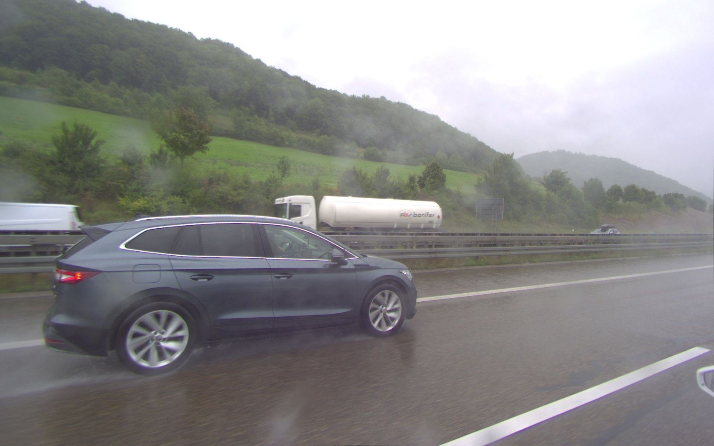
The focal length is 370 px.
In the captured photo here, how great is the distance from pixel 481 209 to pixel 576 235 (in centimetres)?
3042

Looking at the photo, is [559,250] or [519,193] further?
[519,193]

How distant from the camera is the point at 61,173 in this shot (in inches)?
1054

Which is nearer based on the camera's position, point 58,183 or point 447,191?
point 58,183

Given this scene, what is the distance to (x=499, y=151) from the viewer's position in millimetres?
58914

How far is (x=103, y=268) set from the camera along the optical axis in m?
3.48

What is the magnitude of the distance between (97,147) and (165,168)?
17.4ft

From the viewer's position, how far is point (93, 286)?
11.2 feet

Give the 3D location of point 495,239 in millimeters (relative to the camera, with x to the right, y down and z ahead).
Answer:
(5636, 541, 15148)

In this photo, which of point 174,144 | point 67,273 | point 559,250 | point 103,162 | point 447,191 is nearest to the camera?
point 67,273

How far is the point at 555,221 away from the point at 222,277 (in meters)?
64.3

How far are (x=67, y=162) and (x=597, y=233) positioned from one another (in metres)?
36.4

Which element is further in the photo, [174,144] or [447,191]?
[447,191]

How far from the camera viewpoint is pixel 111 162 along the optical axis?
30916mm

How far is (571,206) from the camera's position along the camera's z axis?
6350 cm

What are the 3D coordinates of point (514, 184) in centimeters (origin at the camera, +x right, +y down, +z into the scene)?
(2399, -610, 5682)

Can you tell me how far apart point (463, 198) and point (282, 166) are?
84.2 feet

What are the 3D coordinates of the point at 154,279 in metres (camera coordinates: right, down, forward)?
(-2.03, 0.51, 3.62)

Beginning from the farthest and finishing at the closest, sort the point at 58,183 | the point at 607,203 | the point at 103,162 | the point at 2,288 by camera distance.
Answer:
the point at 607,203 > the point at 103,162 > the point at 58,183 > the point at 2,288

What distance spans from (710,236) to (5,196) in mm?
52139

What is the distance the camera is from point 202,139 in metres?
35.9

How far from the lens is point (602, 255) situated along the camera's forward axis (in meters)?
18.5

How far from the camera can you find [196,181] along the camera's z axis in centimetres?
3230
